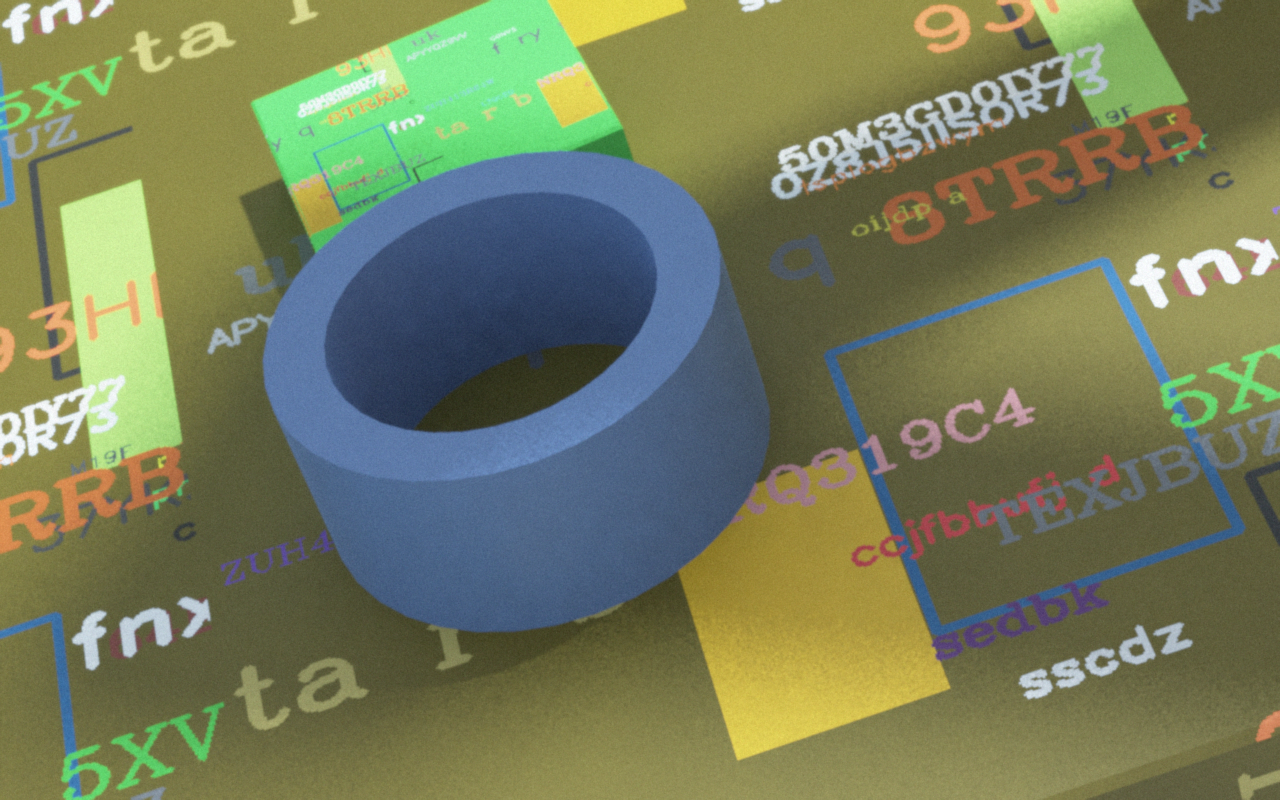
true distance the surface at column 520, row 249 to the surface at column 306, row 453: 8 cm
camera-to-surface at column 520, row 249 distance: 78 cm
the surface at column 482, row 58 distance to camera: 84 cm
distance camera to the surface at column 1085, row 246: 78 cm
spatial distance the surface at column 482, row 58 to the surface at column 677, row 486: 17 cm
sensor-to-surface at column 306, row 453 distance: 73 cm
dist the surface at column 1279, row 25 to the surface at column 420, row 587: 25 cm
